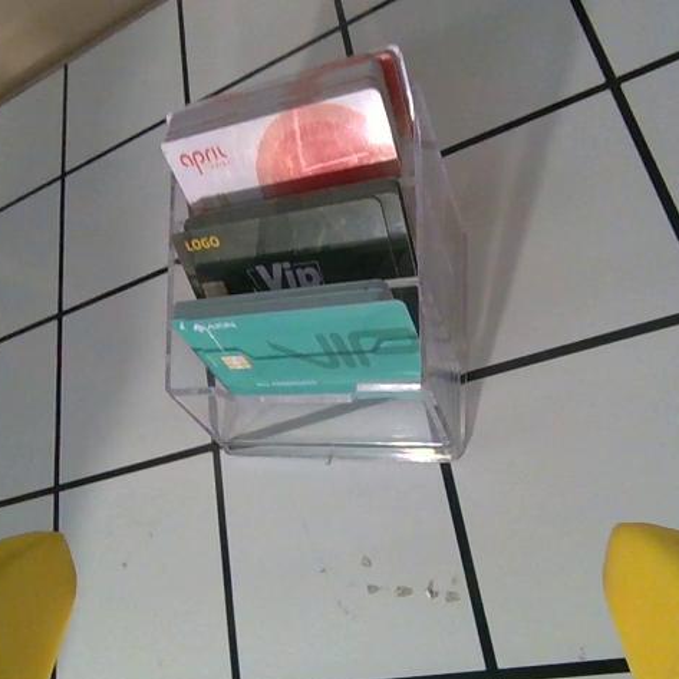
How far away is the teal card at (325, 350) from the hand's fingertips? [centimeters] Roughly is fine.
roughly 11 cm

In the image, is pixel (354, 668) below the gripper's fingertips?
yes

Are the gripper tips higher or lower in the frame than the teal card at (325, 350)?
lower

